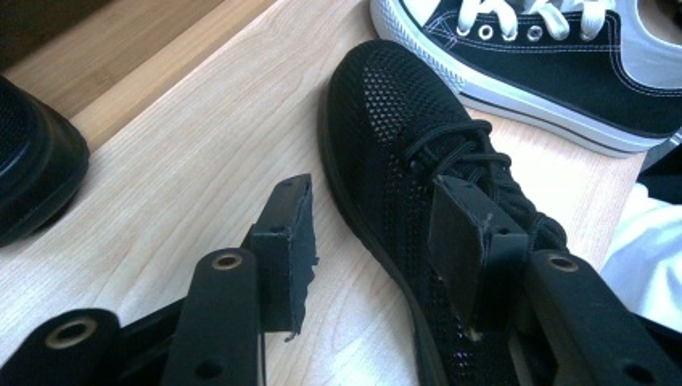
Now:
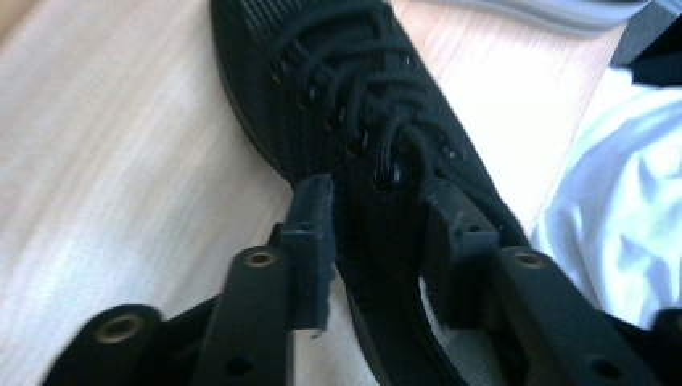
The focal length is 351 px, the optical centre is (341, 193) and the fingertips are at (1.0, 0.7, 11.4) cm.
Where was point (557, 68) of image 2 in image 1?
[594, 179]
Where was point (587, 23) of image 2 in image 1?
[618, 146]
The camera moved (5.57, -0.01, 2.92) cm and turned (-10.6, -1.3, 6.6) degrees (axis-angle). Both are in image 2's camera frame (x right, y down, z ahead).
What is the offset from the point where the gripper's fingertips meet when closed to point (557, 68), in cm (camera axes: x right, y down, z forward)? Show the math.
Match in image 1: (594, 179)
Lens distortion: small
Without the rotation = (594, 179) rotated by (10.6, 1.3, -6.6) degrees = (608, 81)
Shift in x = 608 − 557 = 51 px
Pixels from centre = 608 − 341 = 267 px
Depth = (focal length × move right − pixels from centre × move ahead) ÷ shift = (351 × 5.57 − 267 × 2.92) ÷ 51 = (1955.07 − 779.64) ÷ 51 = 1175.43 ÷ 51 = 23.0 cm
Right of the camera ≈ 14.3 cm
Down from the camera ≈ -8.3 cm
From the fingertips = (right, down, depth) − fingertips = (14.3, -8.3, 23.0) − (1.0, 0.7, 11.4) = (13.3, -9.0, 11.6) cm
Between the fingers? no
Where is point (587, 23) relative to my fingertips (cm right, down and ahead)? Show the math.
Match in image 1: (618, 146)
Lens distortion: small
Without the rotation = (618, 146) rotated by (10.6, 1.3, -6.6) degrees = (635, 41)
Shift in x = 635 − 587 = 48 px
Pixels from centre = 635 − 341 = 294 px
Depth = (focal length × move right − pixels from centre × move ahead) ÷ shift = (351 × 5.57 − 294 × 2.92) ÷ 48 = (1955.07 − 858.48) ÷ 48 = 1096.59 ÷ 48 = 22.8 cm
Right of the camera ≈ 16.2 cm
Down from the camera ≈ -11.3 cm
From the fingertips = (right, down, depth) − fingertips = (16.2, -11.3, 22.8) − (1.0, 0.7, 11.4) = (15.2, -12.0, 11.4) cm
Between the fingers? no
